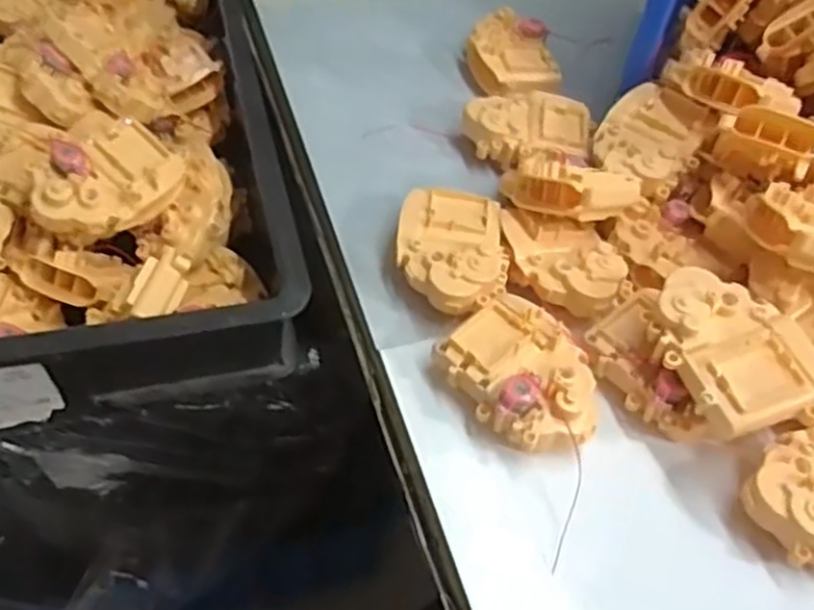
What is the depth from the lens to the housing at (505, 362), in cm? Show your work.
Edge pixels: (479, 308), (583, 443)
Physical span across the line of sight ≈ 10.0 cm
Span in pixels = √((583 − 479)² + (443 − 308)²) = 170 px
Focal length ≈ 750 px
Depth = focal length × physical span / span in pixels = 750 × 10.0 / 170 = 44.1 cm
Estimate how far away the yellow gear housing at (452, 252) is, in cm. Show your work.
Edge pixels: (453, 190), (453, 315)
Physical span across the line of sight ≈ 8.2 cm
Span in pixels = 315 − 190 = 125 px
Depth = focal length × physical span / span in pixels = 750 × 8.2 / 125 = 49.2 cm
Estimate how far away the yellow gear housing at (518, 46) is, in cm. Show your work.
Edge pixels: (465, 62), (557, 63)
Physical span across the line of sight ≈ 7.8 cm
Span in pixels = √((557 − 465)² + (63 − 62)²) = 92 px
Depth = focal length × physical span / span in pixels = 750 × 7.8 / 92 = 63.6 cm
